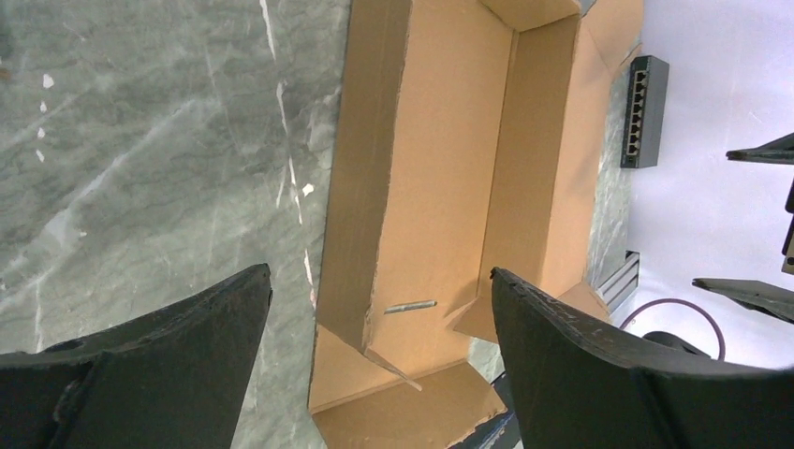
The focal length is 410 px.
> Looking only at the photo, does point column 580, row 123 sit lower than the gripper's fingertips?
no
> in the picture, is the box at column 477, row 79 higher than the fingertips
yes
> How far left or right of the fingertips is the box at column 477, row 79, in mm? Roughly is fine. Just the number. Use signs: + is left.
-73
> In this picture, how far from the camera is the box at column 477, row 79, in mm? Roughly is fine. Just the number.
342
